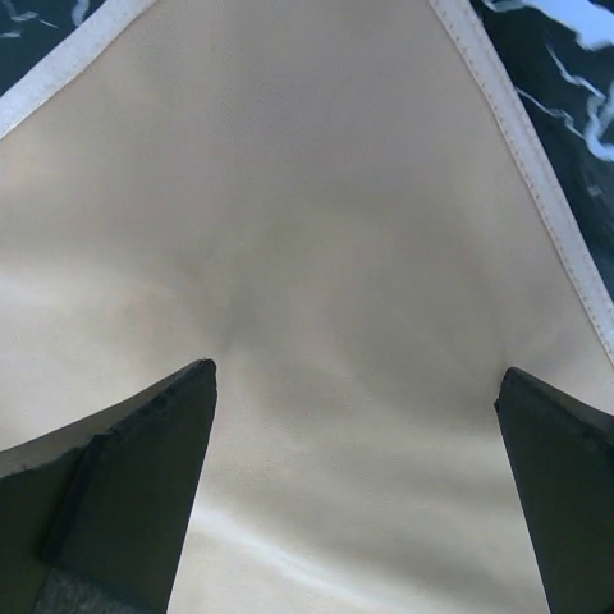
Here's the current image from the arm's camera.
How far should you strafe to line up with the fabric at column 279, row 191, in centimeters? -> 2.0 cm to the left
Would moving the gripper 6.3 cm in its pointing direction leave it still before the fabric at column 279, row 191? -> no
